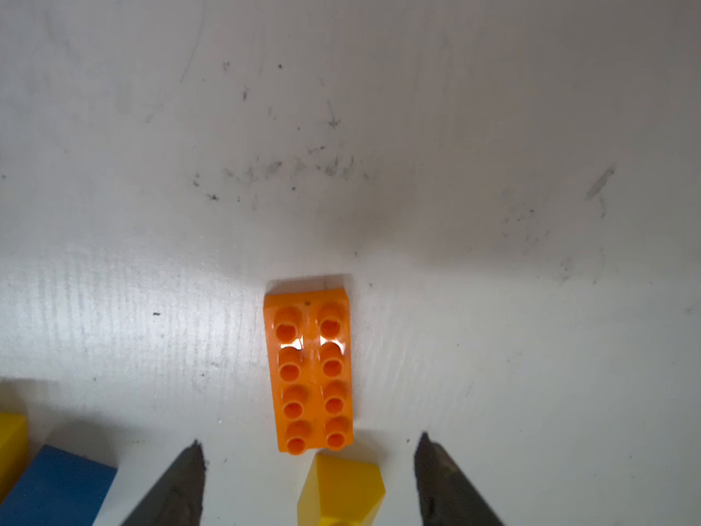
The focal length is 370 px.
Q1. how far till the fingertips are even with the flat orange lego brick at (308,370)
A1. About 4.8 centimeters.

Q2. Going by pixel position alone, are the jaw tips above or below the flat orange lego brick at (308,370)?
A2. Below.

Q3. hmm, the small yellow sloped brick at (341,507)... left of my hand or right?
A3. Right.

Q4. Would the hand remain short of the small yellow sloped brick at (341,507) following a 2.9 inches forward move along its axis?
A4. No.

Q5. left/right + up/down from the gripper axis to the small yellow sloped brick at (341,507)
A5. 1.5 centimeters to the right; 6.6 centimeters down.

